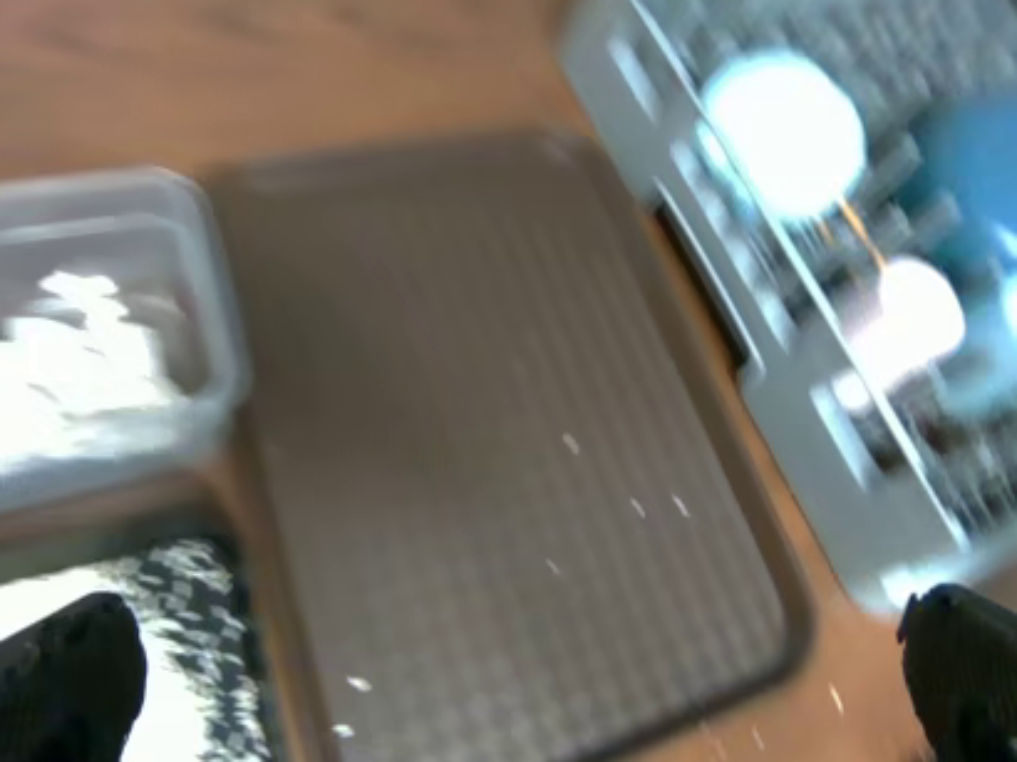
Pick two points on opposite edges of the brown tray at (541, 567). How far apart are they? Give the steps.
Physical size ≈ 28.9 cm
Edges: (270, 512), (712, 388)
Apparent size = √((712 - 270)² + (512 - 388)²) = 459 px
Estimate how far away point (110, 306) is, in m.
0.458
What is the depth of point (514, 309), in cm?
53.4
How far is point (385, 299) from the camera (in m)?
0.512
